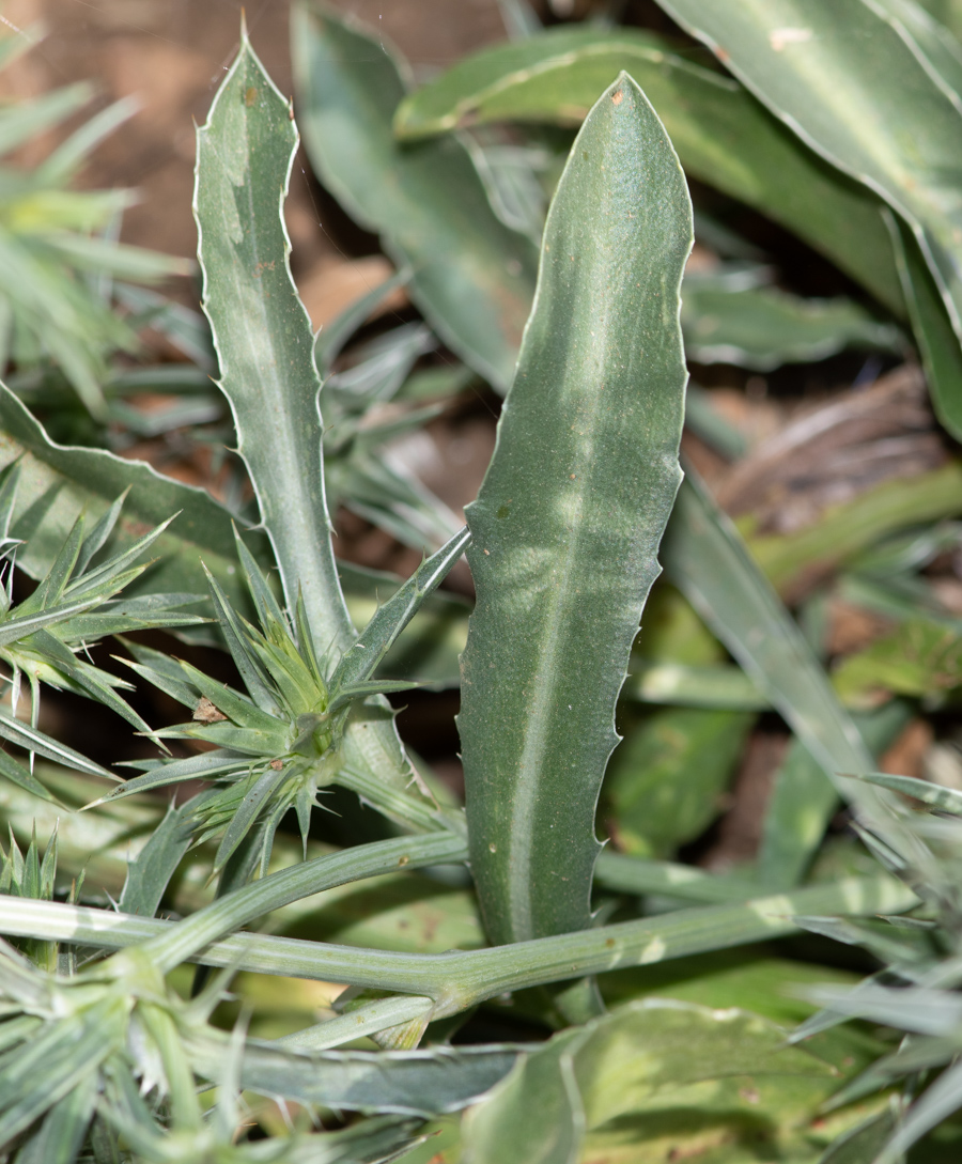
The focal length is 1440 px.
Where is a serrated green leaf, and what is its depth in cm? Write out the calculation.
Position in the image: (575, 517)
Opposite edges: (511, 936), (634, 87)
Size in pixels = √((634 - 511)² + (936 - 87)²) = 858 px
Physical size ≈ 8.5 cm
Depth = focal length × physical size / size in pixels = 1440 × 8.5 / 858 = 14.3 cm
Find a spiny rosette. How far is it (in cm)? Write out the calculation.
Position in the image: (272, 711)
Opposite edges: (184, 809), (464, 530)
Size in pixels = √((464 - 184)² + (809 - 530)²) = 395 px
Physical size ≈ 3.8 cm
Depth = focal length × physical size / size in pixels = 1440 × 3.8 / 395 = 13.9 cm
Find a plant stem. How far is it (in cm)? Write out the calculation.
Position in the image: (299, 888)
Opposite edges: (145, 946), (455, 835)
Size in pixels = √((455 - 145)² + (946 - 835)²) = 329 px
Physical size ≈ 3.1 cm
Depth = focal length × physical size / size in pixels = 1440 × 3.1 / 329 = 13.6 cm
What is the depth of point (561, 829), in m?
0.15
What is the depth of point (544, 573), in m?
0.14
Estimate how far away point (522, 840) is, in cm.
15.1
